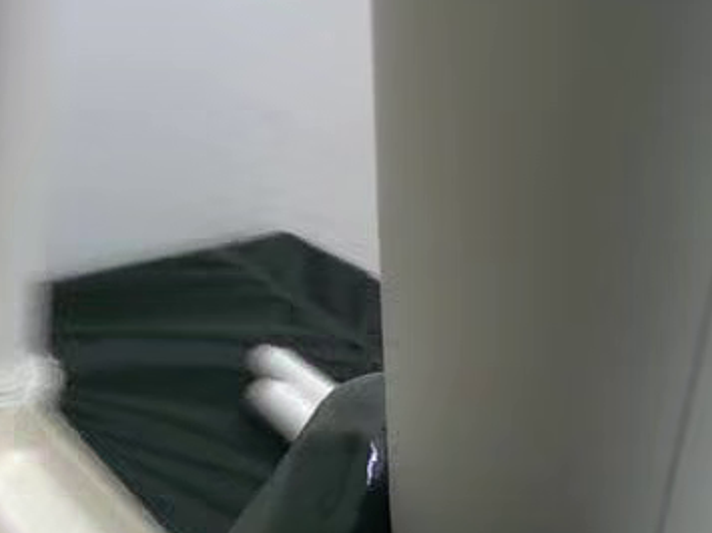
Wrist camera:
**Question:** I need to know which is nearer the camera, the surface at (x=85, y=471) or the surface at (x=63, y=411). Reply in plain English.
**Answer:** The surface at (x=85, y=471) is nearer.

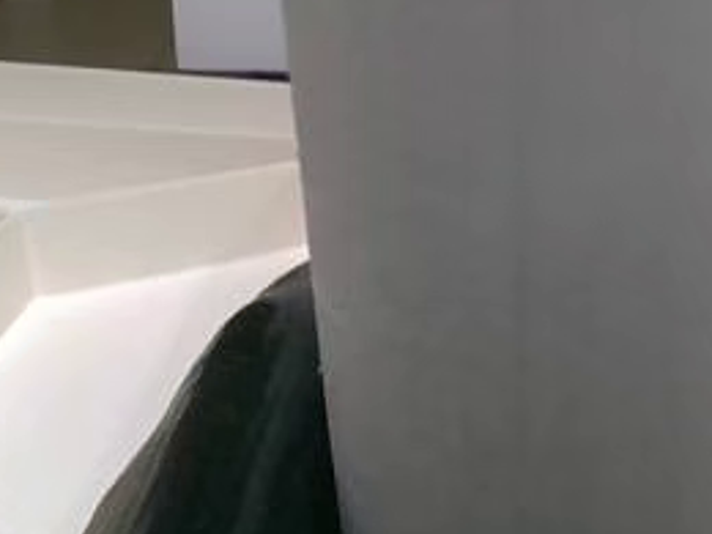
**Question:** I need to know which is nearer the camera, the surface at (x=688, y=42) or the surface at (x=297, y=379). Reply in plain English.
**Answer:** The surface at (x=688, y=42) is nearer.

